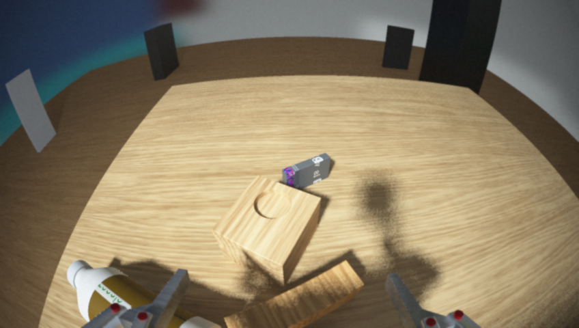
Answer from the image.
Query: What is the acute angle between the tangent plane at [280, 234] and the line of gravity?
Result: ~90°
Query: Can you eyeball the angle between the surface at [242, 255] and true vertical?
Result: ~0°
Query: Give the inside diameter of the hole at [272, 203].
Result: ~1.3 inches
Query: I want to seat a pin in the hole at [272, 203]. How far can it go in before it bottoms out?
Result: ~0.2 inches
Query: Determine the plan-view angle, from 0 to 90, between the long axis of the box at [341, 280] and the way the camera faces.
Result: ~63°
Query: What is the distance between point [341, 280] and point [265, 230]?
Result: ~2.7 inches
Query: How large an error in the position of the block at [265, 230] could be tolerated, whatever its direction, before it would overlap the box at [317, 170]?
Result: ~1.0 inches
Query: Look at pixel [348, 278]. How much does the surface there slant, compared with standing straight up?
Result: ~90°
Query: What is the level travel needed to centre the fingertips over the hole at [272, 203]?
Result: ~3.5 inches
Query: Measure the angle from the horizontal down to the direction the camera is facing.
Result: ~41°
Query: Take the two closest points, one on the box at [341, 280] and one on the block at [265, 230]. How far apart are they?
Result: ~0.6 inches
